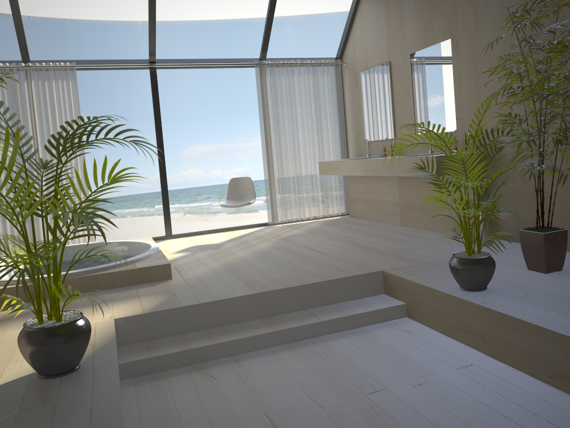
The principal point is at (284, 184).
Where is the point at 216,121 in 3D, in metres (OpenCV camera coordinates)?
(-2.25, -2.07, 16.29)

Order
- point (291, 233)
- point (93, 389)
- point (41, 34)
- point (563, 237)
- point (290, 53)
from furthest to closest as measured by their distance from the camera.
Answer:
point (290, 53)
point (41, 34)
point (291, 233)
point (563, 237)
point (93, 389)

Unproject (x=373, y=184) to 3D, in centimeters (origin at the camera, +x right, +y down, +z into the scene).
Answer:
(106, 0, 594)

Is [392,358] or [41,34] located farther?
[41,34]

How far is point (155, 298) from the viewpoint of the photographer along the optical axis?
10.8ft

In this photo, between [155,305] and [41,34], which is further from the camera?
[41,34]

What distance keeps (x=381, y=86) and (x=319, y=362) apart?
3.85m

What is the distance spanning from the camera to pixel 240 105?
645 inches

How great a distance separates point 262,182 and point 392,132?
11146mm

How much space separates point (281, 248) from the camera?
187 inches

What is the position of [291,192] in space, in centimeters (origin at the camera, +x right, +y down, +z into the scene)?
(8, 11, 642)

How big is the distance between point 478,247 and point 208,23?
48.6 ft

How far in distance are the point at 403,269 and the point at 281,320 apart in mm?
982

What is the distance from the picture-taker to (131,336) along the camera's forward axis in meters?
2.95

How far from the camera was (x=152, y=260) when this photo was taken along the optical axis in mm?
3996

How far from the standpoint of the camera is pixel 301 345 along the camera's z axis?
2.97 meters

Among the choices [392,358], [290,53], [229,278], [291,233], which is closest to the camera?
[392,358]

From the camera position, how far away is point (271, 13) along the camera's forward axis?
5.85 meters

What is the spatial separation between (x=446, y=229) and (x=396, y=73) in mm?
1862

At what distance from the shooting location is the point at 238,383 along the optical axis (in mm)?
2530

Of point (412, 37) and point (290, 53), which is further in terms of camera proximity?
point (290, 53)

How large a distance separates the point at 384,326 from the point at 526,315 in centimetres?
96

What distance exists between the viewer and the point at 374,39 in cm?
585
